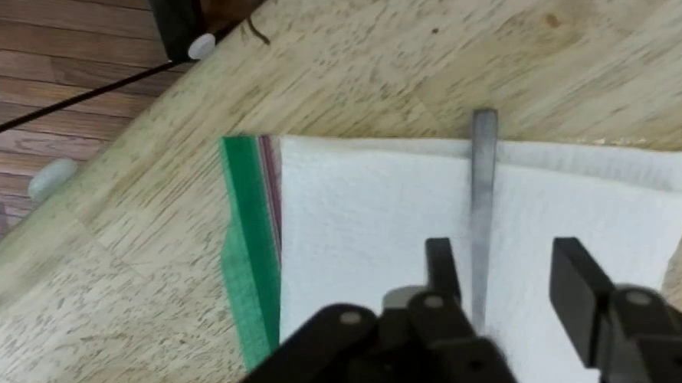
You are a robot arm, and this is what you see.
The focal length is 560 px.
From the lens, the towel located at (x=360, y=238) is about 20.9 centimeters away.
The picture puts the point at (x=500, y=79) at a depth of 17.8 centimeters.
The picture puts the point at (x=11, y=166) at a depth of 134.9 centimeters.
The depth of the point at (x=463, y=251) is 20.8 centimeters.
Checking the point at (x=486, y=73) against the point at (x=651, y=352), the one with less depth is the point at (x=651, y=352).
